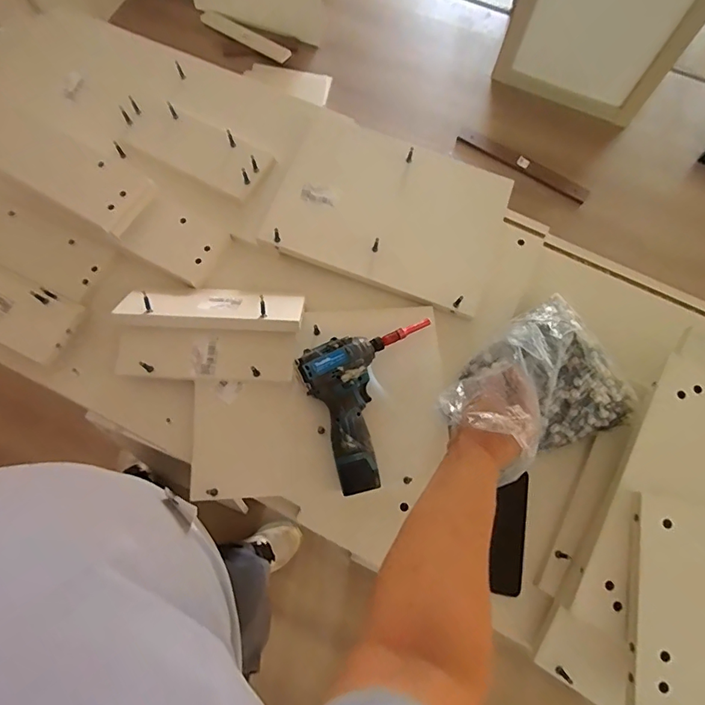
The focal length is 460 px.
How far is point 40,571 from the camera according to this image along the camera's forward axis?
27.2cm

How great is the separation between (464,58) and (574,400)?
2.036m

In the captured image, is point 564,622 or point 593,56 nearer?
point 564,622

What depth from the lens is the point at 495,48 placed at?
208.6 centimetres

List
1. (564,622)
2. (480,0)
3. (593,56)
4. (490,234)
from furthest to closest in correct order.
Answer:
(480,0) > (593,56) > (490,234) > (564,622)

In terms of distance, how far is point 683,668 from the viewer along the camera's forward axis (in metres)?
0.517

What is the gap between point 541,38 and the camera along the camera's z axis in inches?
71.42

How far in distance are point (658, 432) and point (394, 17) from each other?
213.5 cm

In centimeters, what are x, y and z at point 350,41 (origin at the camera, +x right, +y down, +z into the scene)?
(-0.7, -136.8, 203.7)

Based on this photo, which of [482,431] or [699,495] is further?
[699,495]

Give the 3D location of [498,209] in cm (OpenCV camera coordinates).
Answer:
(24.1, -23.7, 76.5)

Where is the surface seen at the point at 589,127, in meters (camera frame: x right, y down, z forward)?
(0.990, -0.937, 1.930)

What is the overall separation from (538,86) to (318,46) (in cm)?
95.1

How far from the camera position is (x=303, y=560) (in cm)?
128.3

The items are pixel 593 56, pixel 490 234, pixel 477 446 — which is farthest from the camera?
pixel 593 56

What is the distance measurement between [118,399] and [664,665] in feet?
2.480

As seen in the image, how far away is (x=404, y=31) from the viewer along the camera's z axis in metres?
2.055

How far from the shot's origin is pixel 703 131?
1.982 meters

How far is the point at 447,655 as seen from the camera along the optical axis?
35.8cm

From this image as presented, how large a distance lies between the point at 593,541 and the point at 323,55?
2.171 meters

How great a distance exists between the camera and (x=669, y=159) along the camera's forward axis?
194.8cm

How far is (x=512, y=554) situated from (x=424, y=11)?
228.0 cm

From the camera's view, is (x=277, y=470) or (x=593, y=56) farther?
(x=593, y=56)
